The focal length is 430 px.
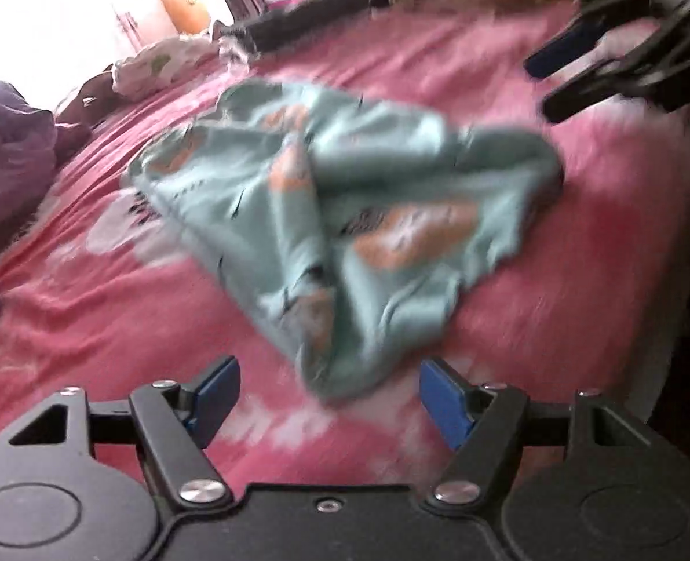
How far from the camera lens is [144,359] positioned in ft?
0.741

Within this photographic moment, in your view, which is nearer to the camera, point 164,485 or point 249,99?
point 164,485

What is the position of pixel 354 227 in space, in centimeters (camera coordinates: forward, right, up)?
(24.3, 0.5, 3.0)

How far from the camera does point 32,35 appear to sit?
7.375ft

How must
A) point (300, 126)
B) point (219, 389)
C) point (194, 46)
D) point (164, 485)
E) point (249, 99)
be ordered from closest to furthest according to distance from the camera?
point (164, 485) → point (219, 389) → point (300, 126) → point (249, 99) → point (194, 46)

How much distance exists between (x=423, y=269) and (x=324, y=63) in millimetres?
388

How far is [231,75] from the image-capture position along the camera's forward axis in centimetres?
61.6

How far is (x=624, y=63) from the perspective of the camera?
5.87 inches

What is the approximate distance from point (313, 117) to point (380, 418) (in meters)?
0.248

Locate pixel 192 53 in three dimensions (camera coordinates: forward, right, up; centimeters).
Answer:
(78.3, -32.1, 48.1)

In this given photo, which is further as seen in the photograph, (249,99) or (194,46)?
(194,46)

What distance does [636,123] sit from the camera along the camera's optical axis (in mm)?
239

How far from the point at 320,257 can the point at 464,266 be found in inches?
2.80

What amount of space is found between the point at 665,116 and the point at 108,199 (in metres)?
0.521

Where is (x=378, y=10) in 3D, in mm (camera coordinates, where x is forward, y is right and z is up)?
(608, 59, 442)

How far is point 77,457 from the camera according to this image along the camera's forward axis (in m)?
0.061

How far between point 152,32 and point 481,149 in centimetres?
370.1

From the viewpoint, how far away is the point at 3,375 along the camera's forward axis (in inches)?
10.22

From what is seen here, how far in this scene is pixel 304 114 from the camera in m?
0.332

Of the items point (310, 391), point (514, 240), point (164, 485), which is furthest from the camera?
point (514, 240)

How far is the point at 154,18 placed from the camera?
2839 millimetres

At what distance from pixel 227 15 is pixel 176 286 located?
2.379 meters

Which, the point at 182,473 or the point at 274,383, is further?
the point at 274,383
